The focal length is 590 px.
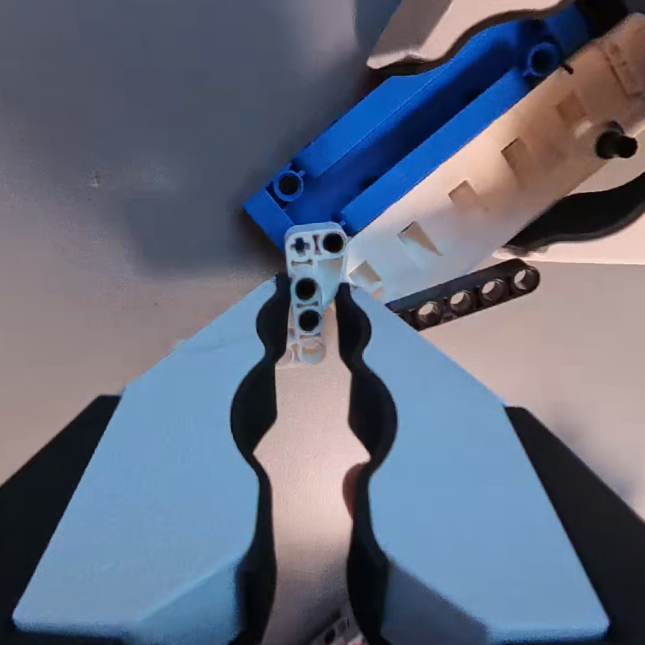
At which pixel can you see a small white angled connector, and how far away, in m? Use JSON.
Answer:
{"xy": [312, 285], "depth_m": 0.144}

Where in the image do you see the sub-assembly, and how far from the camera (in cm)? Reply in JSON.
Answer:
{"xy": [384, 132], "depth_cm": 14.9}

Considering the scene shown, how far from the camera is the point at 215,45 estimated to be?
141 mm

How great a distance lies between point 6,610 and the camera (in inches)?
2.49

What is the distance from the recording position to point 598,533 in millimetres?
73

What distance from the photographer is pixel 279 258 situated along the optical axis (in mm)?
160

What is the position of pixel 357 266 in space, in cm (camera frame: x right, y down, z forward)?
(0.9, -1.4, 15.5)

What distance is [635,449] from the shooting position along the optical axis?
0.637 feet

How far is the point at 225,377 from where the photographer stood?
0.325ft

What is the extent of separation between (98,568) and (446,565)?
0.134ft

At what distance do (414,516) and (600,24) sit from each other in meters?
0.12

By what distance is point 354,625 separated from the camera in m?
0.19

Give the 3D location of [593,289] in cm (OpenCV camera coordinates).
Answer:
(7.8, -0.9, 17.3)

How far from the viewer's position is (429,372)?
0.333 ft
